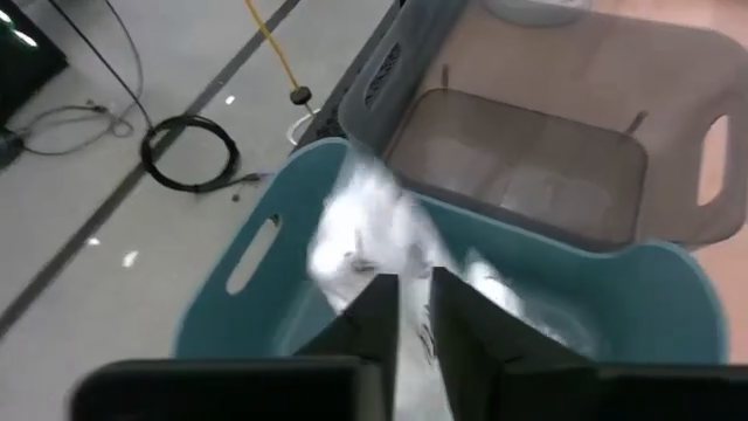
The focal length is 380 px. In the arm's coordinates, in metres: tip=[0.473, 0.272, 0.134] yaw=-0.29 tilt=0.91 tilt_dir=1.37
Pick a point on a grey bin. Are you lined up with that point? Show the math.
Grey bin: pixel (541, 123)
Going straight down, the gripper lands at: (417, 335)
Error right in the image ≈ 0.099 m
Error up in the image ≈ 0.162 m
Image right, in the arm's axes = (cos(yaw), sin(yaw)) = (cos(-0.29), sin(-0.29)) = (0.958, -0.286)
Image up, in the arm's axes = (-sin(yaw), cos(yaw)) = (0.286, 0.958)
Move = error right × image right + error up × image up = 0.099 × (0.958, -0.286) + 0.162 × (0.286, 0.958) = (0.141, 0.127) m
New position = tip + move = (0.473, 0.272) + (0.141, 0.127) = (0.614, 0.399) m
Length of the move = √(0.141² + 0.127²) = 0.190 m
Lined up (within 0.02 m)? 0.190 ≥ 0.02, so no
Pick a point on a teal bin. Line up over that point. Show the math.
Teal bin: pixel (627, 302)
Going straight down, the gripper lands at: (417, 335)
Error right in the image ≈ 0.101 m
Error up in the image ≈ 0.019 m
Image right, in the arm's axes = (cos(yaw), sin(yaw)) = (cos(-0.29), sin(-0.29)) = (0.958, -0.286)
Image up, in the arm's axes = (-sin(yaw), cos(yaw)) = (0.286, 0.958)
Move = error right × image right + error up × image up = 0.101 × (0.958, -0.286) + 0.019 × (0.286, 0.958) = (0.102, -0.011) m
New position = tip + move = (0.473, 0.272) + (0.102, -0.011) = (0.575, 0.261) m
Length of the move = √(0.102² + (-0.011)²) = 0.103 m
Lined up to begin with (within 0.02 m)? 0.103 ≥ 0.02, so no
